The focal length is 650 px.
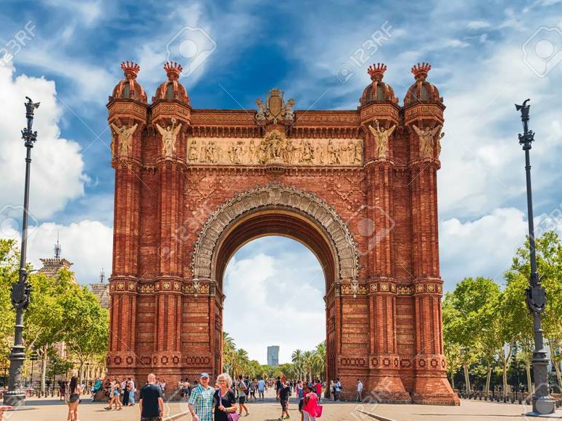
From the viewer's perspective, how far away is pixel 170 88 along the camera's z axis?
35832mm

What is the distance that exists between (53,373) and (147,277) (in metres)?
38.2

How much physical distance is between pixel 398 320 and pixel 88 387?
4044cm

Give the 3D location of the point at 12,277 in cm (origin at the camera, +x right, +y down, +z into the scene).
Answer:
(-1590, 399, 3867)

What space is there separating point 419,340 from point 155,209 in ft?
51.1

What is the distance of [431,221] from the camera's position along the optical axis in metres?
34.9

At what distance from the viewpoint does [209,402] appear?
10.8m

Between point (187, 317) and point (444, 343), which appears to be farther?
point (444, 343)

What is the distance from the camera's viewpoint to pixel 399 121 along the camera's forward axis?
36329 mm

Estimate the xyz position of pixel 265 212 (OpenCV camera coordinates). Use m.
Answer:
(-0.88, 0.12, 36.06)

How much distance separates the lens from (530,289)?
23.4m

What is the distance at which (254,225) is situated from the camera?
3890 centimetres

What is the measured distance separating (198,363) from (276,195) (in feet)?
32.2

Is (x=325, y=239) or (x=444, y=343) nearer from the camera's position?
(x=325, y=239)

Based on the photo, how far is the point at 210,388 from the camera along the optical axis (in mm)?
10929

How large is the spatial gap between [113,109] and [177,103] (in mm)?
3449

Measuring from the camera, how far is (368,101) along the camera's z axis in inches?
1421

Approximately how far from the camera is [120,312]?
33411 millimetres

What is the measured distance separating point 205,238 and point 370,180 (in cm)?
941

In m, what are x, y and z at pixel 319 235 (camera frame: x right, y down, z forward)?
(2.16, 1.39, 36.89)

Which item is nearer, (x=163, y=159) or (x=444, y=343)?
(x=163, y=159)
